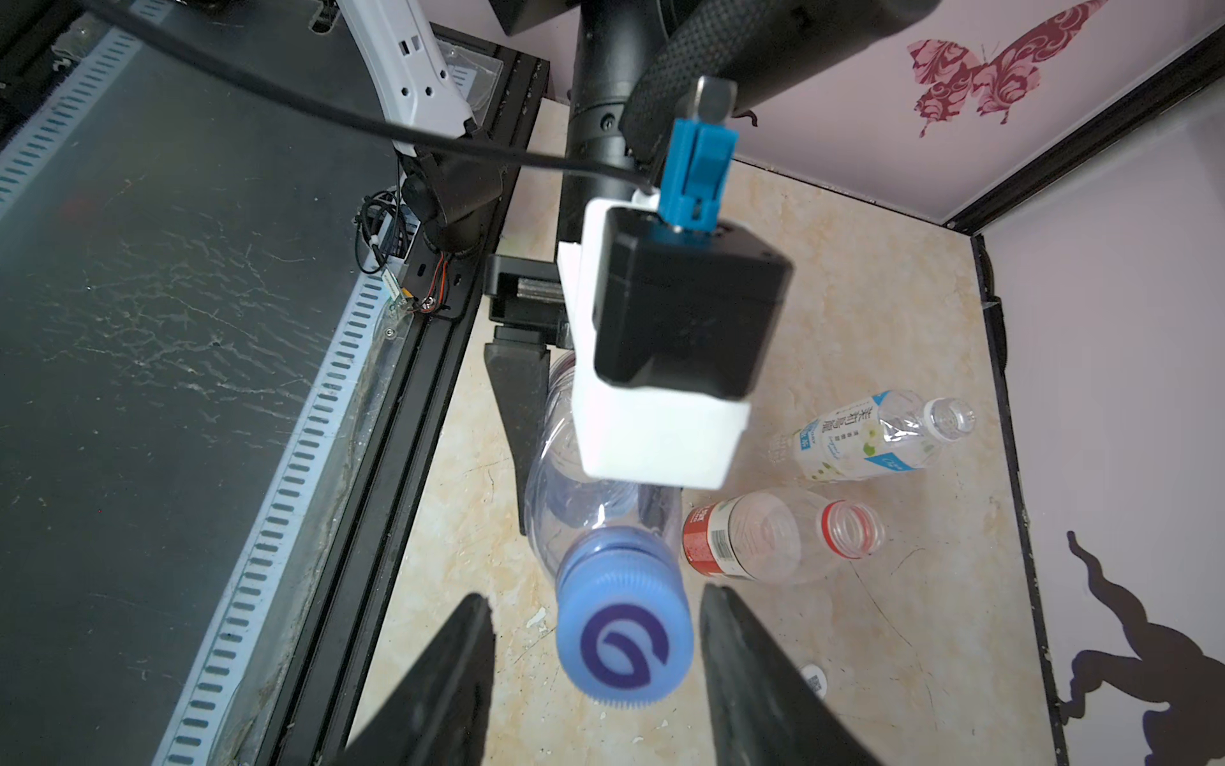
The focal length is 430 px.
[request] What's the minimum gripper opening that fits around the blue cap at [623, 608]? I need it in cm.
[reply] 2.8 cm or so.
